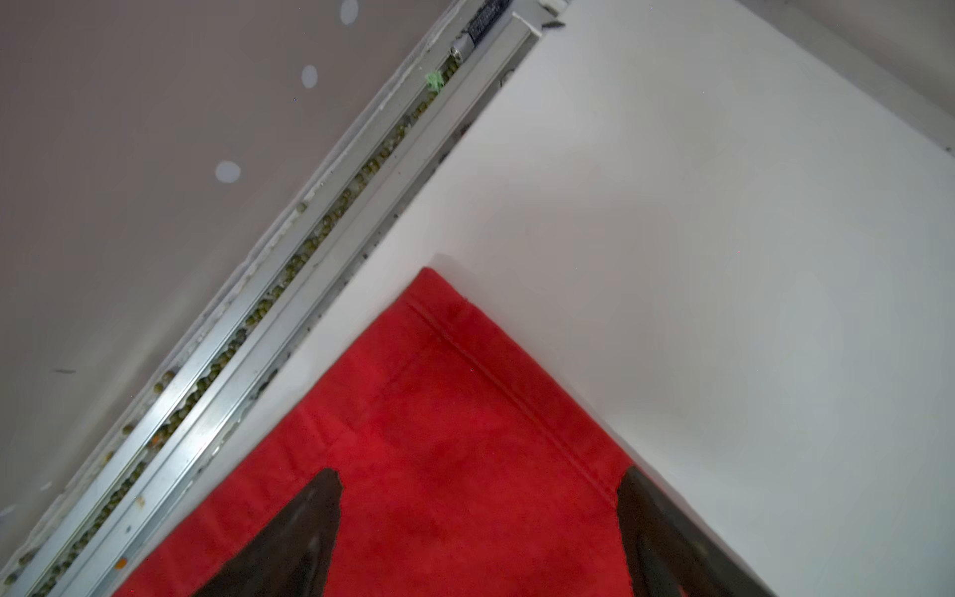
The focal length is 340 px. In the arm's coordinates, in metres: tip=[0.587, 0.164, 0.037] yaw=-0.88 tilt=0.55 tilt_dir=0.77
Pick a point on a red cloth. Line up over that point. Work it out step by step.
Red cloth: at (479, 469)
Going straight down, the gripper lands at: (475, 455)
Error right in the picture ~ 0.002 m
Error up in the picture ~ -0.004 m
Picture right, in the arm's axes = (cos(yaw), sin(yaw)) = (cos(-0.88), sin(-0.88)) = (0.637, -0.771)
Picture up, in the arm's axes = (-sin(yaw), cos(yaw)) = (0.771, 0.637)
Move = error right * picture right + error up * picture up = 0.002 * (0.637, -0.771) + (-0.004) * (0.771, 0.637) = (-0.002, -0.004) m
Goal = tip + move = (0.587, 0.164) + (-0.002, -0.004) = (0.585, 0.160) m
Distance to move = sqrt((-0.002)**2 + (-0.004)**2) = 0.004 m
Lined up to begin with (within 0.02 m)? 0.004 < 0.02, so yes
